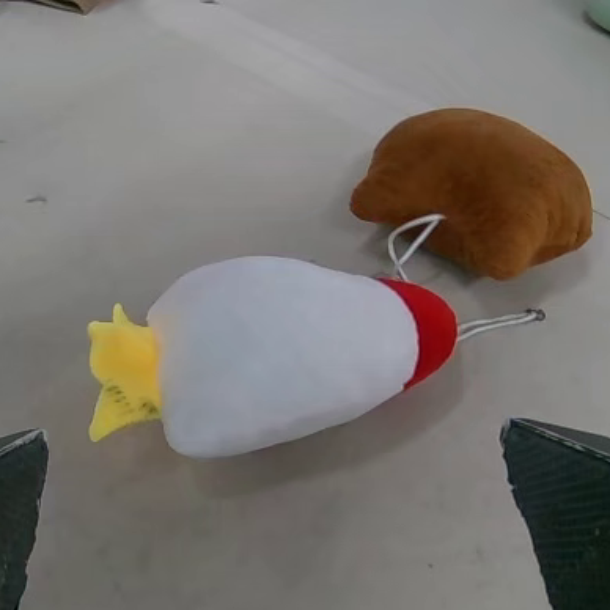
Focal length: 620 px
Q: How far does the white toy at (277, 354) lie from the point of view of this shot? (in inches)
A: 6.4
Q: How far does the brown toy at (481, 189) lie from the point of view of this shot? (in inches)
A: 8.9
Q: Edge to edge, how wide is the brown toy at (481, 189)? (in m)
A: 0.057
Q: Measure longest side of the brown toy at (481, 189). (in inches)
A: 3.5
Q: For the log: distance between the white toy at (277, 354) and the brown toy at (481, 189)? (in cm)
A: 12.1
